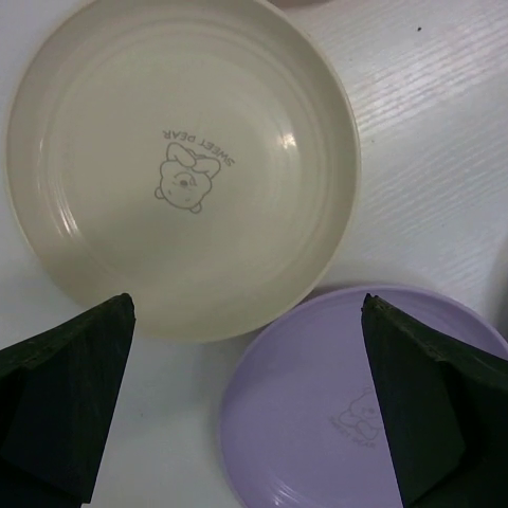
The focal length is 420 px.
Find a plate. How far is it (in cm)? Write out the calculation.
Position in the image: (182, 161)
Opposite edges: (6, 170), (359, 170)
Span in the image = 359 − 6 = 353 px
Real span ≈ 19.7 cm
Distance = focal length × real span ÷ span in the image = 420 × 19.7 ÷ 353 = 23.4 cm
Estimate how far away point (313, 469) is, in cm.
29.3
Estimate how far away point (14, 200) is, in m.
0.23
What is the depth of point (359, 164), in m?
0.23
